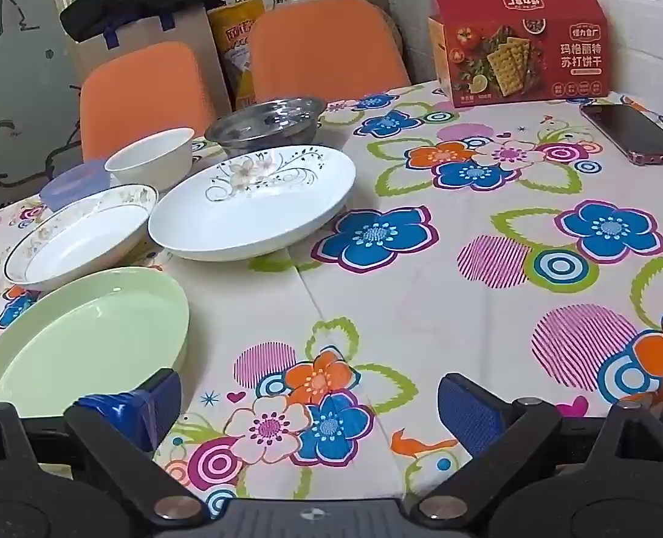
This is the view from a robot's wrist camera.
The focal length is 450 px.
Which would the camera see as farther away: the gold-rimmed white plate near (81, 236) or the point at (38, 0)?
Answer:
the point at (38, 0)
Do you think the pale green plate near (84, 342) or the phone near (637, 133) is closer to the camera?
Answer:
the pale green plate
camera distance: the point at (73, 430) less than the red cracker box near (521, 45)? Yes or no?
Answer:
yes
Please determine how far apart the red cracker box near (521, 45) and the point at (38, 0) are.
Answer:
156.7 centimeters
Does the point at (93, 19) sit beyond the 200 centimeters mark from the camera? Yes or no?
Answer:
no
